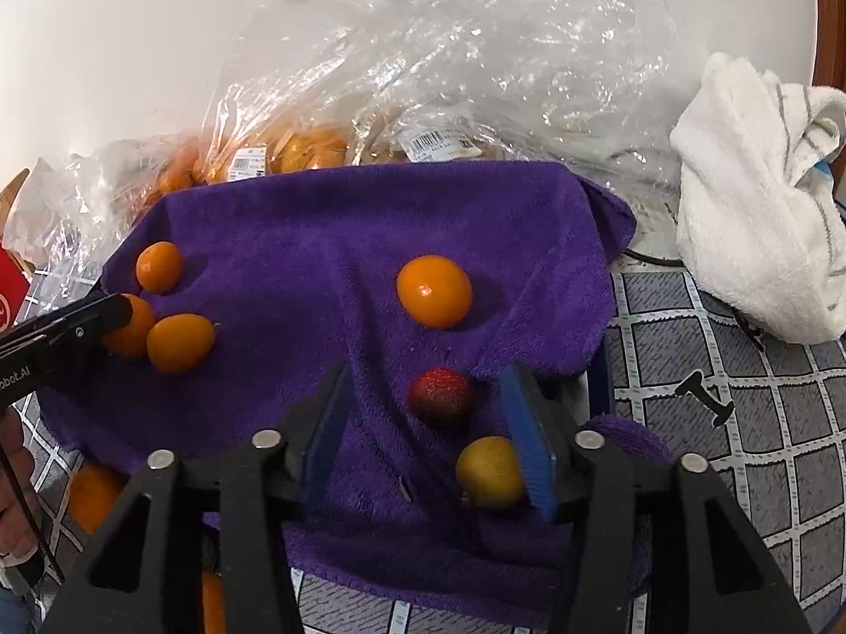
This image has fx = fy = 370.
Question: If the photo is revealed on screen with a downward wipe, which of the red fruit at (440, 394) or the orange at (434, 289) shows up first?
Answer: The orange

Question: Switching sharp focus from the orange at (434, 289) to the yellow fruit at (488, 471), should the focus distance move farther or nearer?
Answer: Nearer

